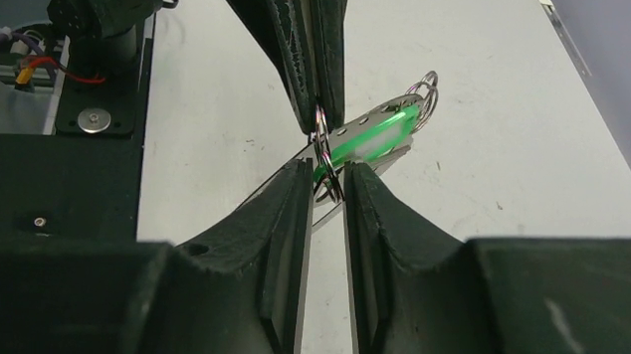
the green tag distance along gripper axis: 0.5 in
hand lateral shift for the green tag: right: 0.6 in
